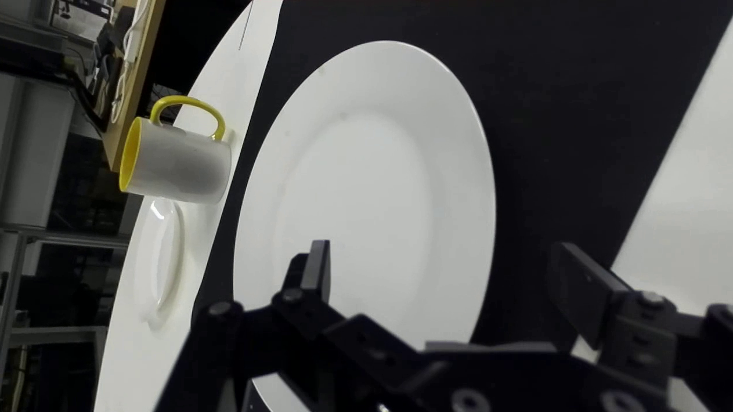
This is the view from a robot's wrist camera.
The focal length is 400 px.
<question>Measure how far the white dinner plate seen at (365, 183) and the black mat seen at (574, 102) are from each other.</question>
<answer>122 mm</answer>
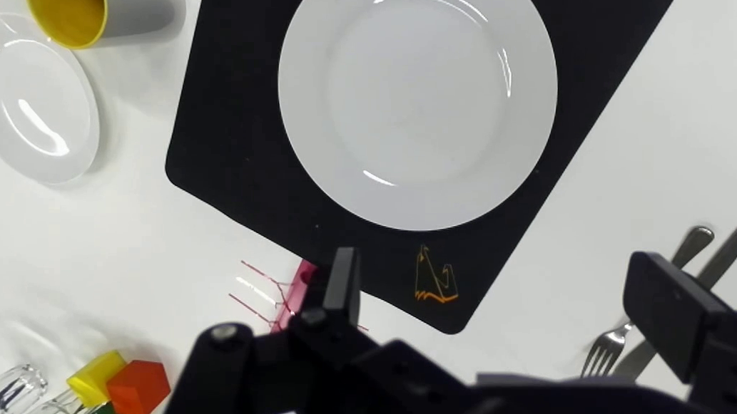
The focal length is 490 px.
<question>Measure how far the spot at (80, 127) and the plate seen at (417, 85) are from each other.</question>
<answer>398 mm</answer>
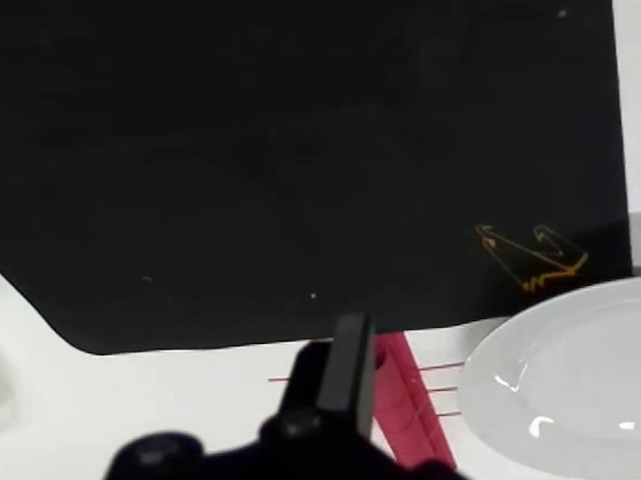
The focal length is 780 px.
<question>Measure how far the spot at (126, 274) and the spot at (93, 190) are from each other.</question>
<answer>69 mm</answer>
